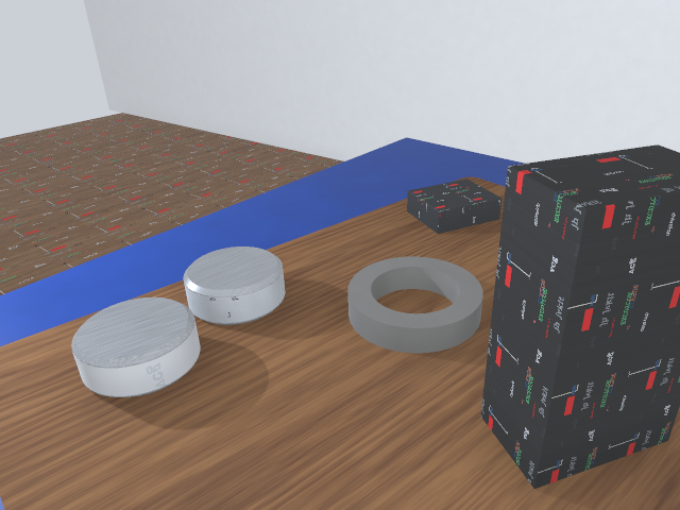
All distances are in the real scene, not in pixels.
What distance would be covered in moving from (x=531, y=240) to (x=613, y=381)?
9.5cm

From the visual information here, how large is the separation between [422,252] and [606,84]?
2.388 metres

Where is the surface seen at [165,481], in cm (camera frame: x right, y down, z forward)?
(-10.3, 13.5, 34.0)

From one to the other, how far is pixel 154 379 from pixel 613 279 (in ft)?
1.009

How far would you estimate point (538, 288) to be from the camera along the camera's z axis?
0.278 meters

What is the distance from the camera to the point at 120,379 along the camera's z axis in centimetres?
39.4

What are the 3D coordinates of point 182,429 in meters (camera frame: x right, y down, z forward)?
(-0.103, 0.115, 0.376)

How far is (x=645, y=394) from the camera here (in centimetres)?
30.9

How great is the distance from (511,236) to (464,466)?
0.480 feet

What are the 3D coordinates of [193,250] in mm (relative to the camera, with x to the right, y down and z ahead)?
(-156, -5, 611)

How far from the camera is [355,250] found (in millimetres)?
590

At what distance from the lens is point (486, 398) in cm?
35.7

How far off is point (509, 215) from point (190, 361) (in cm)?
26.1

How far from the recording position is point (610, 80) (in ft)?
8.176

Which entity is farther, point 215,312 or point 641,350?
point 215,312

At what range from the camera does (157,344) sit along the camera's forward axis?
0.402m

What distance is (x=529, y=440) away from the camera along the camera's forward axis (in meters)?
0.312

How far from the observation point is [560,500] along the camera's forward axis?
30.9cm

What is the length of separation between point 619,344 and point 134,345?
31.5 centimetres
